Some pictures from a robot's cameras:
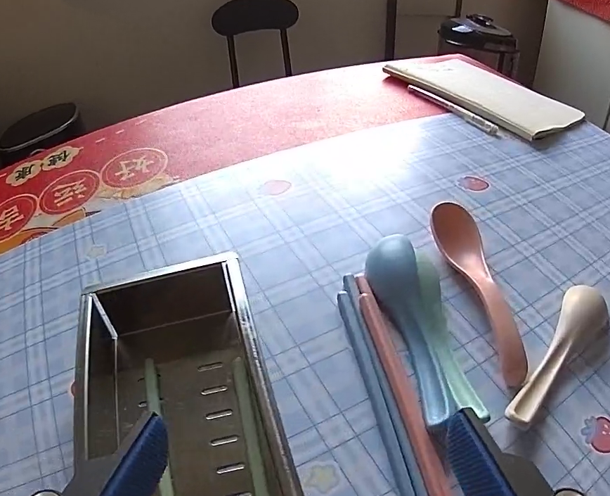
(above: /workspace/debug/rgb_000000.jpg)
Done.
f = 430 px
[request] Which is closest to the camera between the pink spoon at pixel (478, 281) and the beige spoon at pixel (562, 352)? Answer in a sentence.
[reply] It looks like the beige spoon is nearer.
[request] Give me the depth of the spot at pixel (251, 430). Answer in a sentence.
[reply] The spot at pixel (251, 430) sits about 20.8 centimeters away.
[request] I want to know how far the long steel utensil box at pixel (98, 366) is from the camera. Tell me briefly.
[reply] About 21.1 centimeters.
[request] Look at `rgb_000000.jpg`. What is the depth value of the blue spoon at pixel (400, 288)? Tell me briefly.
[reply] Approximately 25.7 centimeters.
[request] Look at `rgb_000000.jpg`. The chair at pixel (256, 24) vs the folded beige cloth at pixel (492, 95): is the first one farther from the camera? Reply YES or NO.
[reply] YES
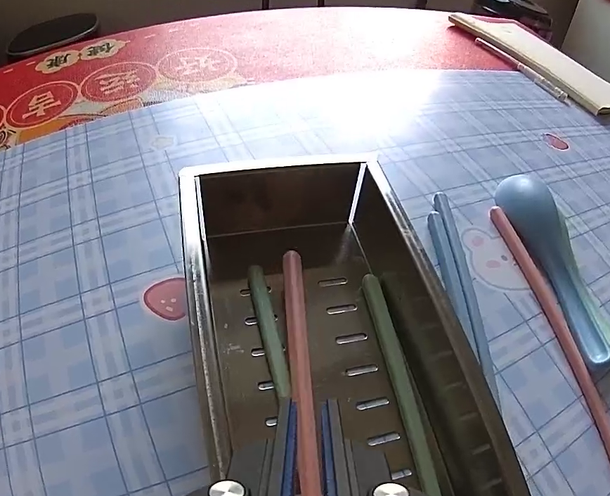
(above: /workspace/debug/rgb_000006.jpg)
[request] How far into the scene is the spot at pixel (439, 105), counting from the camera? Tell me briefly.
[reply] About 35.3 centimeters.
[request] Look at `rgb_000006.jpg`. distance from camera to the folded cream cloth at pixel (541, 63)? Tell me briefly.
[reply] Depth: 46.4 centimeters.
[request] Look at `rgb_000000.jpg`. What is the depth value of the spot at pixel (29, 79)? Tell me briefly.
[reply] 94.6 centimeters, roughly.
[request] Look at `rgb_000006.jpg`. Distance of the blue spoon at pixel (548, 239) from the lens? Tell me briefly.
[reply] 22.9 centimeters.
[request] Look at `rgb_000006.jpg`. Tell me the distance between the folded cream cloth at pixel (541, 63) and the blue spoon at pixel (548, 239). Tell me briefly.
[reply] Approximately 36.9 centimeters.
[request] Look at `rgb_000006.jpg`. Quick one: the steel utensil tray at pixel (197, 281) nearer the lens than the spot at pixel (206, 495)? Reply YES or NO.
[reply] NO
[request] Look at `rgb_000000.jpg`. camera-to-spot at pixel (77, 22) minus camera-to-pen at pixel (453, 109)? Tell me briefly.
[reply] 43.7 centimeters farther.
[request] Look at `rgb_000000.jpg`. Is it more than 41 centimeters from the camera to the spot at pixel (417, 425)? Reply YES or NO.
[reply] NO
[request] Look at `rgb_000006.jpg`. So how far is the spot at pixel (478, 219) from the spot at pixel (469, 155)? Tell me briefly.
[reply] 7.2 centimeters
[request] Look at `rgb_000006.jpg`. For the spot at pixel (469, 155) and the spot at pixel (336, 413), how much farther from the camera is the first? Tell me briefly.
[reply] About 19.7 centimeters.
